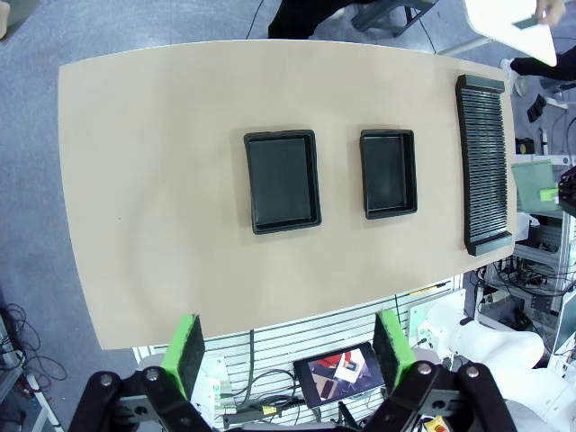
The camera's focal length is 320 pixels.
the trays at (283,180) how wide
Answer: Roughly 13.0cm.
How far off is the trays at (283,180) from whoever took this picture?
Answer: Roughly 63.9cm.
